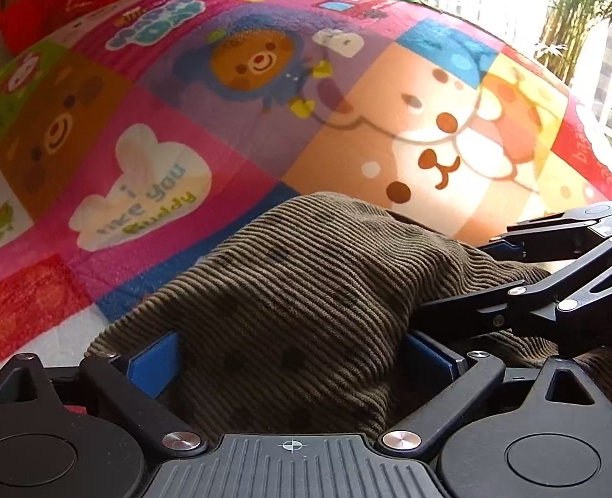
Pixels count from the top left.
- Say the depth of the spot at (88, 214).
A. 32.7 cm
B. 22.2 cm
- A. 32.7 cm
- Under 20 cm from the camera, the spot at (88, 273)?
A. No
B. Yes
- A. No
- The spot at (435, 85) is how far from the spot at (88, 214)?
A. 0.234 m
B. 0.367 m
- B. 0.367 m
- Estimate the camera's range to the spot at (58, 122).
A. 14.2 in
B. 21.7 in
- A. 14.2 in
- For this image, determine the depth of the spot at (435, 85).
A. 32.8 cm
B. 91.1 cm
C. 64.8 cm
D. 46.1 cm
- A. 32.8 cm
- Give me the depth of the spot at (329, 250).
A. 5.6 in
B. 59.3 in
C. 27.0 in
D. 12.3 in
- A. 5.6 in
